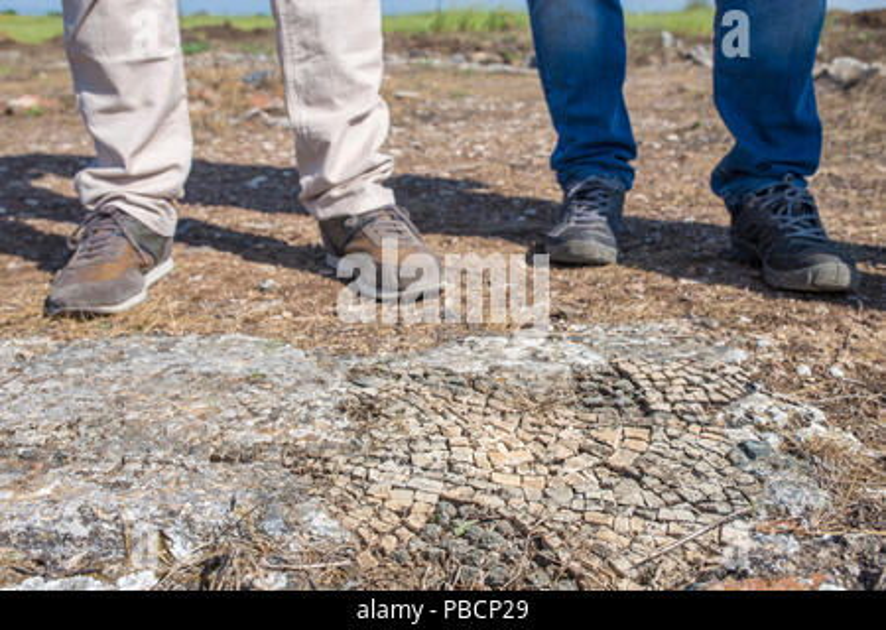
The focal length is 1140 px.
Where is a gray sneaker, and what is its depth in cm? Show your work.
Location: (790, 241)
Edges: (743, 197), (847, 290)
Size in pixels = sqrt((847 - 743)^2 + (290 - 197)^2) = 140 px
Physical size: about 23.2 cm
Distance from the camera = focal length * physical size / size in pixels = 1140 * 23.2 / 140 = 188.9 cm
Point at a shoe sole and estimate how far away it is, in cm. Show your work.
Location: (126, 302)
Edges: (48, 314), (174, 266)
Size in pixels = sqrt((174 - 48)^2 + (314 - 266)^2) = 135 px
Physical size: about 23.1 cm
Distance from the camera = focal length * physical size / size in pixels = 1140 * 23.1 / 135 = 195.1 cm
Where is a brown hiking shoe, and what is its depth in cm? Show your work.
Location: (109, 266)
Edges: (46, 312), (154, 233)
Size in pixels = sqrt((154 - 46)^2 + (312 - 233)^2) = 134 px
Physical size: about 21.7 cm
Distance from the camera = focal length * physical size / size in pixels = 1140 * 21.7 / 134 = 184.6 cm
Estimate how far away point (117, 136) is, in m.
1.860
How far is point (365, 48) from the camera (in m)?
1.828
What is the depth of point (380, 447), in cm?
144.0
